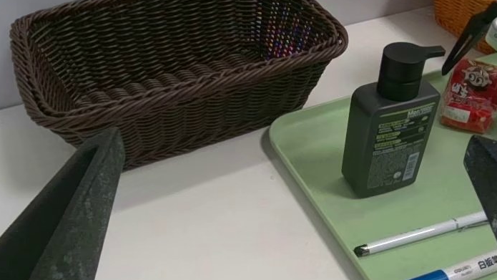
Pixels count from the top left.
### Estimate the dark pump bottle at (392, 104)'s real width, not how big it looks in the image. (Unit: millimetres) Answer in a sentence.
The true width of the dark pump bottle at (392, 104) is 67 mm.

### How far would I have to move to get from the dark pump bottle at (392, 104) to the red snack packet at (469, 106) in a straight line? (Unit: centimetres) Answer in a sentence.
A straight line from the dark pump bottle at (392, 104) to the red snack packet at (469, 106) would be 16.4 cm long.

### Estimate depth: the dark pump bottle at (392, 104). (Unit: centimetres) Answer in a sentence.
The estimated depth of the dark pump bottle at (392, 104) from the camera is 34.8 cm.

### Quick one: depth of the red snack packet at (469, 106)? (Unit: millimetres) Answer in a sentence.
The distance from the camera to the red snack packet at (469, 106) is 466 mm.

